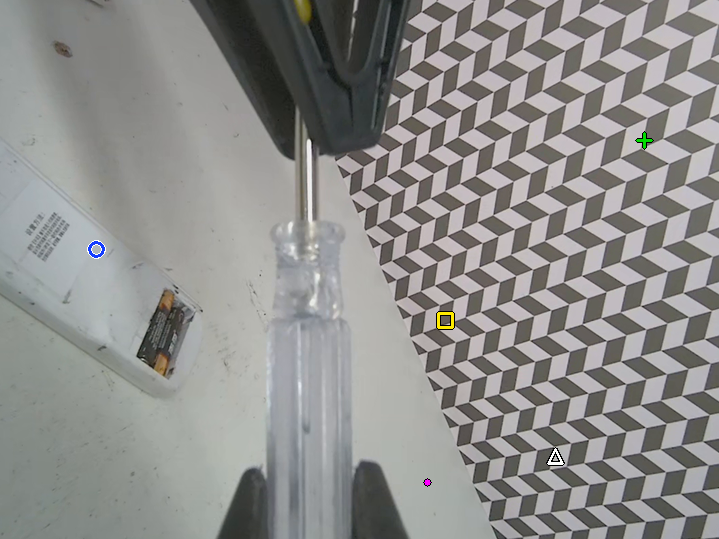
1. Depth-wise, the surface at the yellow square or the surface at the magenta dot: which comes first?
the surface at the magenta dot
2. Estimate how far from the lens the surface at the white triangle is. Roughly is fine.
approx. 0.60 metres
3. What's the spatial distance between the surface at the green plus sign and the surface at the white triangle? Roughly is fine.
approx. 0.35 metres
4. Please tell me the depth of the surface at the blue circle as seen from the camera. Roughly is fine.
approx. 0.22 metres
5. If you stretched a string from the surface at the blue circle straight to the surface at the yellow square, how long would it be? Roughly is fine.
approx. 0.46 metres
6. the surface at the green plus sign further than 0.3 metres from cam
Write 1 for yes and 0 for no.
1
